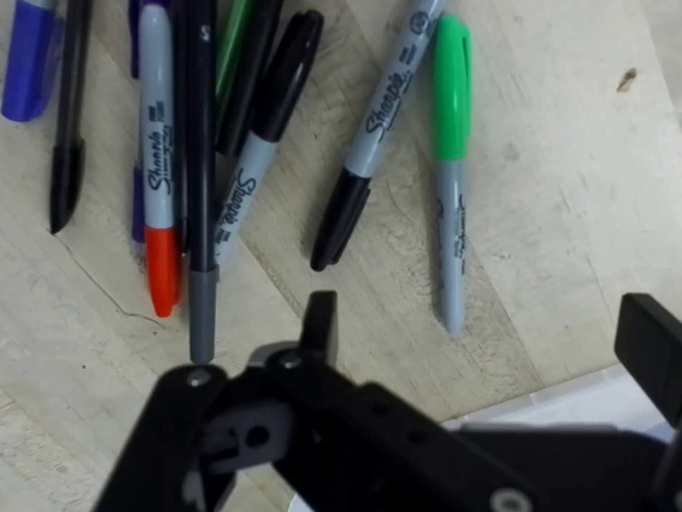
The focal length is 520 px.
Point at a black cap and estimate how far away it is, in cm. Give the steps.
Pixel: (279, 91)
Endpoints: (269, 66), (305, 81)
Size in pixels = sqrt((305 - 269)**2 + (81 - 66)**2) = 39 px
Physical size ~ 1.5 cm
Distance from the camera = focal length * physical size / size in pixels = 520 * 1.5 / 39 = 20.0 cm
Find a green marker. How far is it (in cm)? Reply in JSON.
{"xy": [452, 34], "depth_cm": 18.4}
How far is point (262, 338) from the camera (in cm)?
26.7
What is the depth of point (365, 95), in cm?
20.6
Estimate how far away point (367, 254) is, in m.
0.239
